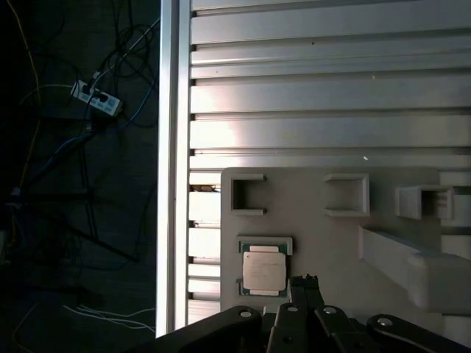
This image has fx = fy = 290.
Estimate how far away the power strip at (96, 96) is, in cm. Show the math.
Physical size ≈ 7.4 cm
Endpoints: (92, 106), (100, 90)
Size in pixels = √((100 - 92)² + (106 - 90)²) = 18 px
Depth = focal length × physical size / size in pixels = 290 × 7.4 / 18 = 119.2 cm
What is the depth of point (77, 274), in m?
1.23
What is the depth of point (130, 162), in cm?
120.4
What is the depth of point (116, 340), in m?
1.20
